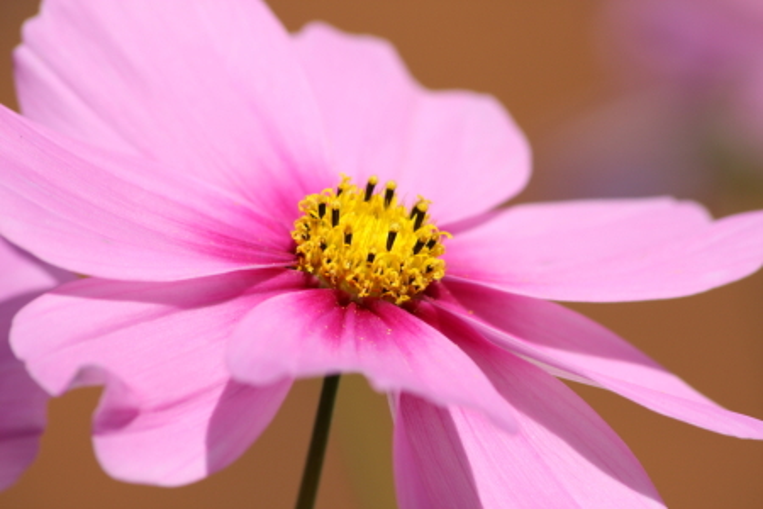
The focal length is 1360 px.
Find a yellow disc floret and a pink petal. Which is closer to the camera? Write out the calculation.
Yellow disc floret: at (368, 241), depth ≈ 13.5 cm
Pink petal: at (155, 369), depth ≈ 11.0 cm
Compare the depths: 11.0 < 13.5
Closer to the camera: pink petal
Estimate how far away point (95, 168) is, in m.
0.119
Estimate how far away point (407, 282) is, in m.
0.134
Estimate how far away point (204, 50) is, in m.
0.143
